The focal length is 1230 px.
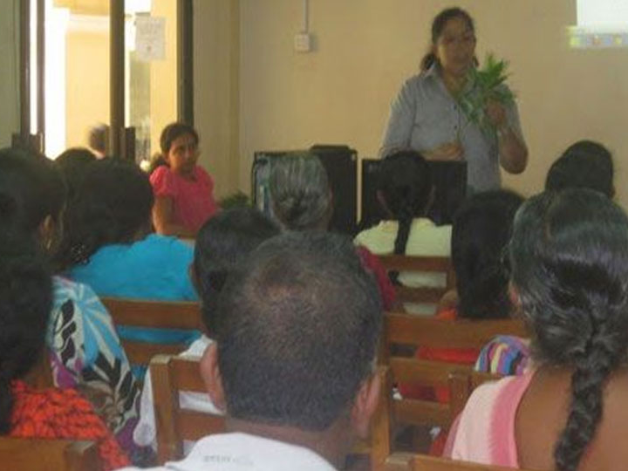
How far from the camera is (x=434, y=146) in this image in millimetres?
5639

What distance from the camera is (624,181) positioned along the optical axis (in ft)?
22.9

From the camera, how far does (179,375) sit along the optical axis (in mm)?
2232

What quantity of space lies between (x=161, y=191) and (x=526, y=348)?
174 inches

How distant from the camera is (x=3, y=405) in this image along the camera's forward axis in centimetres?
174

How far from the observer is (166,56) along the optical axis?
7844mm

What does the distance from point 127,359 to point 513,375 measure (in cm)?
103

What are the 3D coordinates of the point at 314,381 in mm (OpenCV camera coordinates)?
(0, 145, 1214)

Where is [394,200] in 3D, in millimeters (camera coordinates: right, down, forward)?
(289, -126, 4382)

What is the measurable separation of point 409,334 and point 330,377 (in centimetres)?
137

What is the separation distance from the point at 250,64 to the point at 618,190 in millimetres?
2659

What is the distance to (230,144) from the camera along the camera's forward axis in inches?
326

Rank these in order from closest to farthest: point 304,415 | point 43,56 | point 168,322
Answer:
point 304,415 → point 168,322 → point 43,56

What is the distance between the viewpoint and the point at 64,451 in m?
1.49

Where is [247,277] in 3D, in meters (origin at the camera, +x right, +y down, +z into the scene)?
(-0.07, 0.04, 1.29)

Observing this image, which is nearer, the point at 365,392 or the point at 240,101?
the point at 365,392

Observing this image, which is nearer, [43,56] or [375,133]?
[43,56]

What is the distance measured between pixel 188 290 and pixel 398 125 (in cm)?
252

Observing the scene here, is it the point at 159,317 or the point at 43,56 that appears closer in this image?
the point at 159,317

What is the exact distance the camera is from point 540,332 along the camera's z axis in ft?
5.79

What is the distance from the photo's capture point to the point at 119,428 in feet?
8.40

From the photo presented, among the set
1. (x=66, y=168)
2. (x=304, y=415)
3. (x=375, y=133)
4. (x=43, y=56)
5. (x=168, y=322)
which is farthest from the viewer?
(x=375, y=133)

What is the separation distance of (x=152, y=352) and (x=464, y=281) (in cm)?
77
